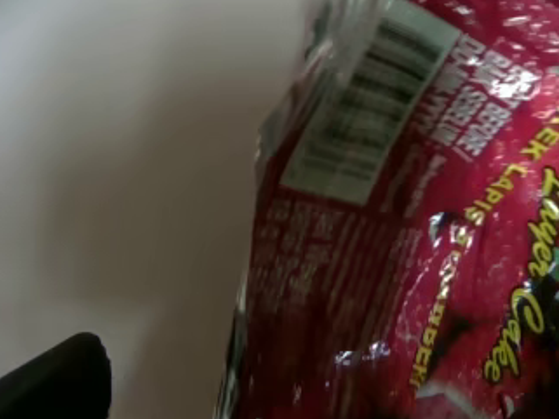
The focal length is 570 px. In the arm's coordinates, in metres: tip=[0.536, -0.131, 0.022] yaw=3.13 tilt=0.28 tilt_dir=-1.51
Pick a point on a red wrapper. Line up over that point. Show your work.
Red wrapper: at (472, 200)
Where the gripper would land: (329, 364)
Gap right in the image: about 0.021 m
Gap up in the image: about 0.030 m
Image right, in the arm's axes = (cos(yaw), sin(yaw)) = (cos(3.13), sin(3.13)) = (-1.000, 0.012)
Image up, in the arm's axes = (-sin(yaw), cos(yaw)) = (-0.012, -1.000)
Move = gap right * image right + gap up * image up = 0.021 * (-1.000, 0.012) + 0.030 * (-0.012, -1.000) = (-0.021, -0.030) m
Goal = tip + move = (0.536, -0.131) + (-0.021, -0.030) = (0.515, -0.161) m
Length of the move = sqrt((-0.021)^2 + (-0.030)^2) = 0.037 m
Lined up already (within 0.02 m)? 0.037 >= 0.02, so no
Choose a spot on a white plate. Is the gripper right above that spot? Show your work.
White plate: at (39, 112)
Where the gripper would land: (329, 364)
Gap right in the image: about -0.056 m
Gap up in the image: about 0.040 m
Image right, in the arm's axes = (cos(yaw), sin(yaw)) = (cos(3.13), sin(3.13)) = (-1.000, 0.012)
Image up, in the arm's axes = (-sin(yaw), cos(yaw)) = (-0.012, -1.000)
Move = gap right * image right + gap up * image up = -0.056 * (-1.000, 0.012) + 0.040 * (-0.012, -1.000) = (0.056, -0.041) m
Goal = tip + move = (0.536, -0.131) + (0.056, -0.041) = (0.592, -0.172) m
Length of the move = sqrt(0.056^2 + (-0.041)^2) = 0.069 m
Lined up (within 0.02 m)? 0.069 >= 0.02, so no
